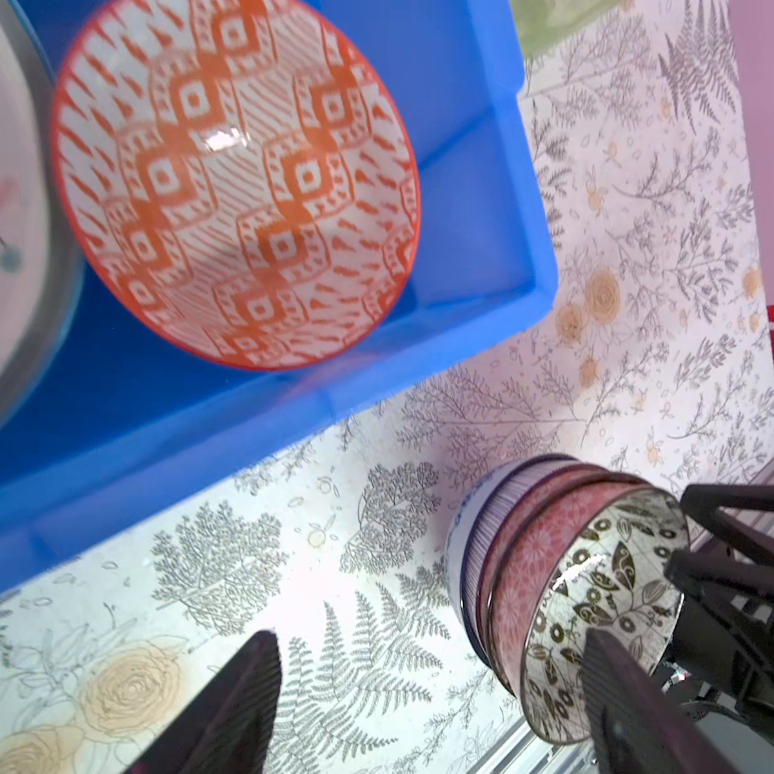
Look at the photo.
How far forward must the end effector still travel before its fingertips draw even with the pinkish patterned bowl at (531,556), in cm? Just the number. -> 7.4
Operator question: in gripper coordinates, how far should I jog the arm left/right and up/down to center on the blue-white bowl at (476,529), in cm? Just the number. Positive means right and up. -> [2.3, -5.9]
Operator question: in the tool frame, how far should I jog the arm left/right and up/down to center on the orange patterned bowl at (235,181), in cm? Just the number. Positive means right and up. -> [-8.1, 8.5]
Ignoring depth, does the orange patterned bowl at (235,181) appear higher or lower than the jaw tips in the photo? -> higher
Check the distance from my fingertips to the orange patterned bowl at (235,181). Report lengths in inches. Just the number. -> 7.3
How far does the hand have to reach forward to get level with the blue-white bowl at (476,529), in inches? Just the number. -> 4.1
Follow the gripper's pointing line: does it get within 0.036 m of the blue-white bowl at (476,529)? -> nope
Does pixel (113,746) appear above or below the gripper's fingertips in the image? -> below
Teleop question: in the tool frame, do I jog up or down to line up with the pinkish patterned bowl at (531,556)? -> down
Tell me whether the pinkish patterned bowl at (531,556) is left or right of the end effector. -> right
